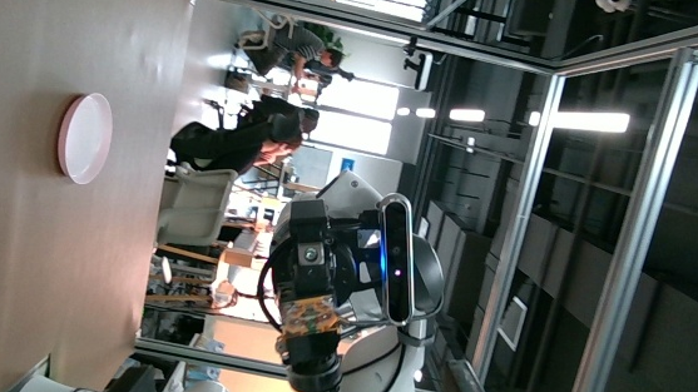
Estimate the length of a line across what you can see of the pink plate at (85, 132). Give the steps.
Real span ≈ 18.3 cm
Opposite edges: (76, 182), (94, 93)
Apparent span = √((94 − 76)² + (182 − 93)²) = 91 px
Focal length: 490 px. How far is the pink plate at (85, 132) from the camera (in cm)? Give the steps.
Depth = focal length × real span / apparent span = 490 × 18.3 / 91 = 98.5 cm
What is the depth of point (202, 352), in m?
1.720
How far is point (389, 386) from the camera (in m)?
0.728
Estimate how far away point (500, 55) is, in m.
1.528
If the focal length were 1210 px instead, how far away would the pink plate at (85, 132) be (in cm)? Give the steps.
Depth = focal length × real span / apparent span = 1210 × 18.3 / 91 = 243.3 cm
